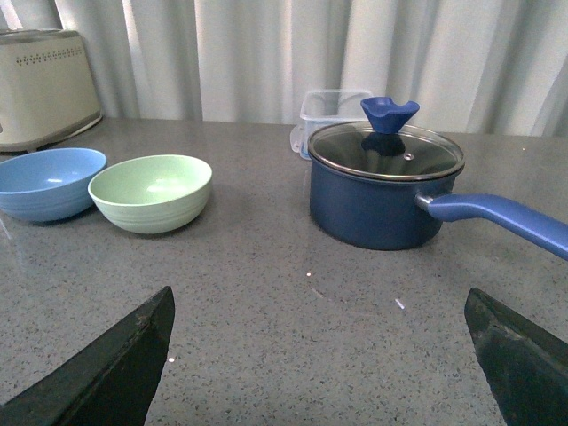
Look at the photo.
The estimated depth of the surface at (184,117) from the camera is 82 centimeters.
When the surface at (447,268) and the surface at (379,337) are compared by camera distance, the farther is the surface at (447,268).
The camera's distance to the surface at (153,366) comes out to 9 centimeters.
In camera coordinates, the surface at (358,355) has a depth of 27 centimeters.
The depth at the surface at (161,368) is 9 centimeters.
